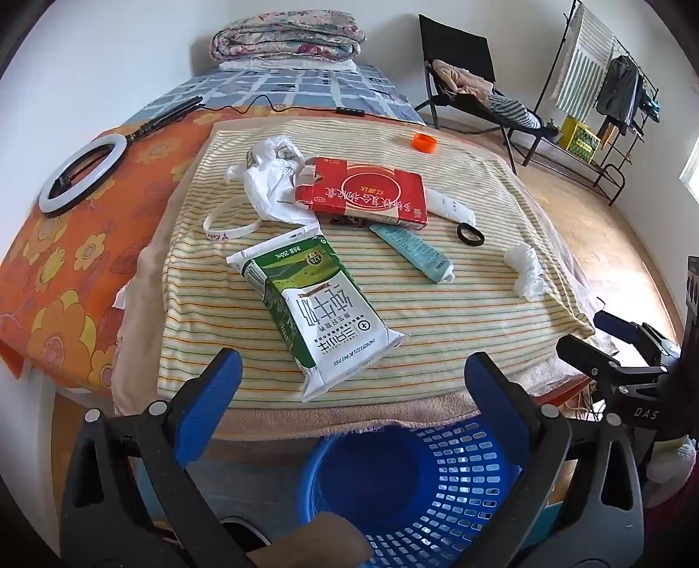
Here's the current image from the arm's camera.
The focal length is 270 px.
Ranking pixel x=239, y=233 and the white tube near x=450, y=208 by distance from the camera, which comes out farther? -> The white tube near x=450, y=208.
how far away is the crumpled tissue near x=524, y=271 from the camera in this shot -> About 11.1 in.
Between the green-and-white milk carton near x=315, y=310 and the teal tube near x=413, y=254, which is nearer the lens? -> The green-and-white milk carton.
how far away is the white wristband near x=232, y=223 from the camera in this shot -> About 10.6 in.
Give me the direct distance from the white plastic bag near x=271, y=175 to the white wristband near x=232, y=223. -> About 2.7 in.
